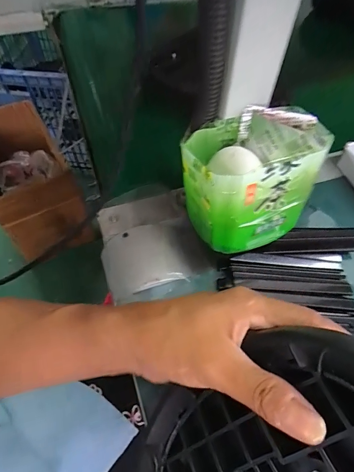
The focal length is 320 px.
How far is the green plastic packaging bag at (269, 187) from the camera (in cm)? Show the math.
Edges: (180, 143), (333, 143)
Actual span ≈ 13.1 cm
Span in pixels = 333 - 180 = 153 px
Distance = focal length × actual span / span in pixels = 320 × 13.1 / 153 = 27.4 cm
